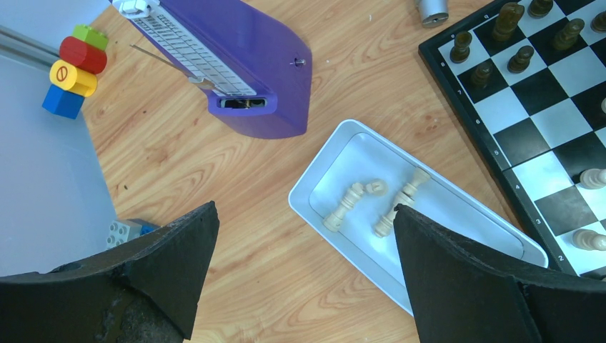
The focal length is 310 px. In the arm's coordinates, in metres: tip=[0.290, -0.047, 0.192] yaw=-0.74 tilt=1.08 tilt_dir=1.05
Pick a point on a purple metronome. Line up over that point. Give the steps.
Purple metronome: pixel (243, 56)
Spot straight below the gripper: (371, 215)
Gap right in the picture: about -0.077 m
Gap up in the picture: about 0.123 m
Picture right, in the arm's axes = (cos(yaw), sin(yaw)) = (cos(-0.74), sin(-0.74)) = (0.738, -0.674)
Picture up, in the arm's axes = (-sin(yaw), cos(yaw)) = (0.674, 0.738)
Move = gap right * picture right + gap up * picture up = -0.077 * (0.738, -0.674) + 0.123 * (0.674, 0.738) = (0.026, 0.143) m
Target = tip + move = (0.290, -0.047) + (0.026, 0.143) = (0.316, 0.096) m
Distance to move = sqrt(0.026^2 + 0.143^2) = 0.145 m
Already lined up (within 0.02 m)? 0.145 >= 0.02, so no
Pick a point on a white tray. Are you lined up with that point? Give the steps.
White tray: pixel (359, 157)
Spot straight below the gripper: (371, 215)
Gap right in the picture: about -0.011 m
Gap up in the picture: about 0.059 m
Picture right, in the arm's axes = (cos(yaw), sin(yaw)) = (cos(-0.74), sin(-0.74)) = (0.738, -0.674)
Picture up, in the arm's axes = (-sin(yaw), cos(yaw)) = (0.674, 0.738)
Move = gap right * picture right + gap up * picture up = -0.011 * (0.738, -0.674) + 0.059 * (0.674, 0.738) = (0.032, 0.051) m
Target = tip + move = (0.290, -0.047) + (0.032, 0.051) = (0.322, 0.004) m
Distance to move = sqrt(0.032^2 + 0.051^2) = 0.060 m
Lined up (within 0.02 m)? 0.060 >= 0.02, so no
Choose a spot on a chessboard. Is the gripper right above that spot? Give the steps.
Chessboard: pixel (531, 114)
Spot straight below the gripper: (371, 215)
Gap right in the picture: about 0.140 m
Gap up in the picture: about 0.085 m
Picture right, in the arm's axes = (cos(yaw), sin(yaw)) = (cos(-0.74), sin(-0.74)) = (0.738, -0.674)
Picture up, in the arm's axes = (-sin(yaw), cos(yaw)) = (0.674, 0.738)
Move = gap right * picture right + gap up * picture up = 0.140 * (0.738, -0.674) + 0.085 * (0.674, 0.738) = (0.161, -0.032) m
Target = tip + move = (0.290, -0.047) + (0.161, -0.032) = (0.451, -0.079) m
Distance to move = sqrt(0.161^2 + (-0.032)^2) = 0.164 m
Lined up (within 0.02 m)? 0.164 >= 0.02, so no
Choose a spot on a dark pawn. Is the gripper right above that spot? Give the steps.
Dark pawn: pixel (518, 63)
Spot straight below the gripper: (371, 215)
Gap right in the picture: about 0.131 m
Gap up in the picture: about 0.125 m
Picture right, in the arm's axes = (cos(yaw), sin(yaw)) = (cos(-0.74), sin(-0.74)) = (0.738, -0.674)
Picture up, in the arm's axes = (-sin(yaw), cos(yaw)) = (0.674, 0.738)
Move = gap right * picture right + gap up * picture up = 0.131 * (0.738, -0.674) + 0.125 * (0.674, 0.738) = (0.181, 0.004) m
Target = tip + move = (0.290, -0.047) + (0.181, 0.004) = (0.471, -0.043) m
Distance to move = sqrt(0.181^2 + 0.004^2) = 0.181 m
Lined up (within 0.02 m)? 0.181 >= 0.02, so no
